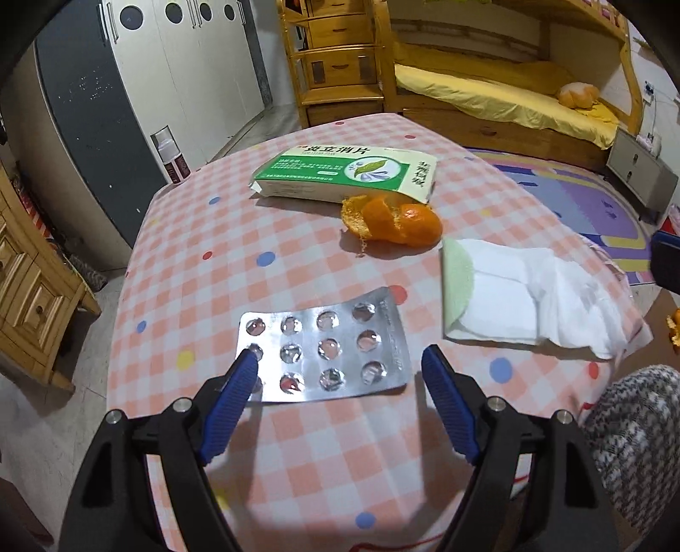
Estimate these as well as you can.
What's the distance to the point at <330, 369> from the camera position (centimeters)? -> 13.4 centimeters.
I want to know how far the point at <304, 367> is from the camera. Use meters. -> 0.137 meters from the camera.
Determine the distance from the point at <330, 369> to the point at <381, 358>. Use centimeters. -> Roughly 2.8 centimeters in a straight line.
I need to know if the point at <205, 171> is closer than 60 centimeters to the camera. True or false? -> True.
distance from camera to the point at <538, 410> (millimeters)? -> The point at <538, 410> sits about 98 millimeters away.
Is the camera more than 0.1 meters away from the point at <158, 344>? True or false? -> True.
